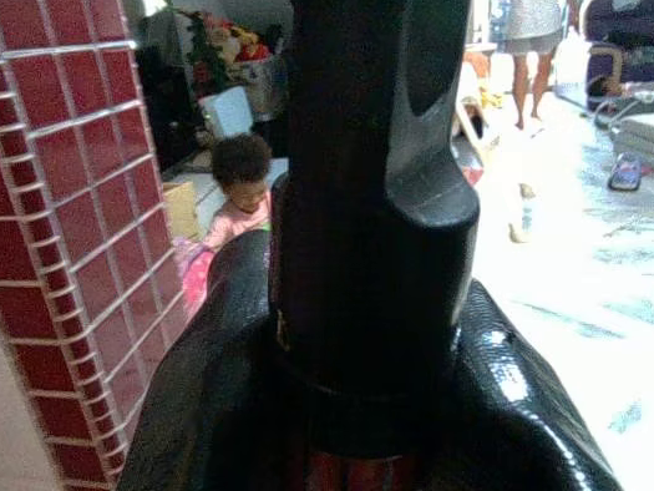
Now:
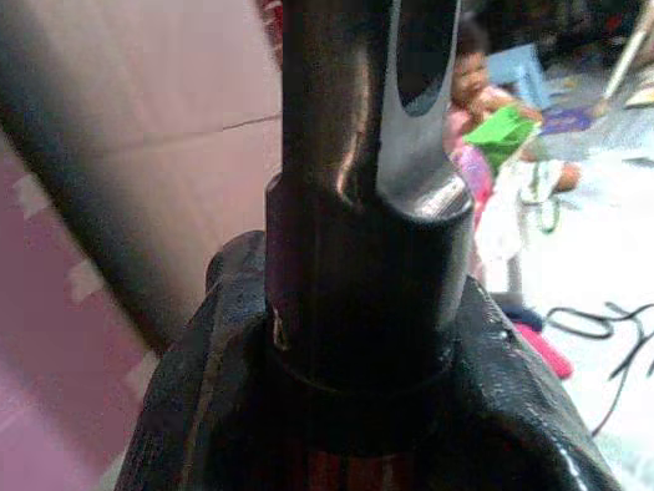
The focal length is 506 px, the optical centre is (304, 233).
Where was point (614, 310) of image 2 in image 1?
hidden
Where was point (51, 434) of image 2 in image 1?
out of view
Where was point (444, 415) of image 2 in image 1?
on the gripper
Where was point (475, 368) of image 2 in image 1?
on the gripper
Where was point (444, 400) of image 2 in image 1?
on the gripper
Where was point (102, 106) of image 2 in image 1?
out of view
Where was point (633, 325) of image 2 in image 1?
hidden
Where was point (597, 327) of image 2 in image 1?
hidden
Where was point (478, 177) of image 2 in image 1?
hidden
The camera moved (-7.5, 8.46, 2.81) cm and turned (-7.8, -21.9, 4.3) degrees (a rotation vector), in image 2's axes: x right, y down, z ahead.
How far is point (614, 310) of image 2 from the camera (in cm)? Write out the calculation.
Match in image 1: hidden, so can't triangulate
Estimated depth ≈ 106.3 cm
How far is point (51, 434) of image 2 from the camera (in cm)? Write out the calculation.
Match in image 1: out of view, so can't triangulate
Estimated depth ≈ 49.2 cm
